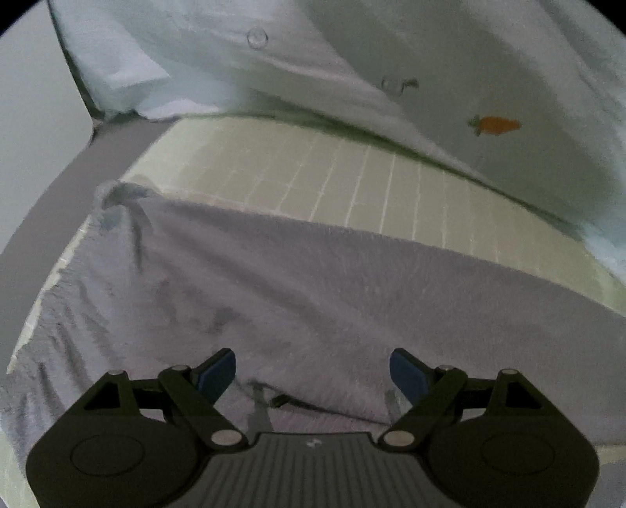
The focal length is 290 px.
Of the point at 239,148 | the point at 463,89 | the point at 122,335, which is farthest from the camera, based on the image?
the point at 239,148

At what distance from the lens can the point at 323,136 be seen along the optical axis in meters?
0.378

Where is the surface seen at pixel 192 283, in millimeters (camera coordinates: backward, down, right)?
(-252, 8, -110)

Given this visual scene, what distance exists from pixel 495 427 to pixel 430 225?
286 mm

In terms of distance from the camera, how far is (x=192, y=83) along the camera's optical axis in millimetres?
354

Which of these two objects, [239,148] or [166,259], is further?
[239,148]

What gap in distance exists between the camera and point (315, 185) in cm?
32.5

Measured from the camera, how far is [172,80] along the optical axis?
1.151 ft

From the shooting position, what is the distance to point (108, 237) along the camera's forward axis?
0.273 metres

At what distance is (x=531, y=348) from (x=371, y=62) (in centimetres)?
37.4

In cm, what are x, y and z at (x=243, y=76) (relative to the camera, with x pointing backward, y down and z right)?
(-33.0, -27.9, -9.8)

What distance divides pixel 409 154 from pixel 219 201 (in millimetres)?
266

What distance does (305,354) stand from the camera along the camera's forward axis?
22.0 cm

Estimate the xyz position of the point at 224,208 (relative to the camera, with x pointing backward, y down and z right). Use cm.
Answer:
(-30.0, -7.3, -9.6)

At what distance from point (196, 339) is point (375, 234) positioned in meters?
0.200

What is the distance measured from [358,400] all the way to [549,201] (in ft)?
1.344

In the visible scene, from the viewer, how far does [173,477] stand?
42 millimetres

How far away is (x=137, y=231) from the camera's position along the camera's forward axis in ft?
0.912

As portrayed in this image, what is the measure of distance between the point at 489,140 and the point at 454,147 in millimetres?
52

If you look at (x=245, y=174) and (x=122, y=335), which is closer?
(x=122, y=335)

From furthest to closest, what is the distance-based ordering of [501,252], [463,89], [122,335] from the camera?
1. [501,252]
2. [463,89]
3. [122,335]

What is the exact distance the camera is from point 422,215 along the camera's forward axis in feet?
1.034
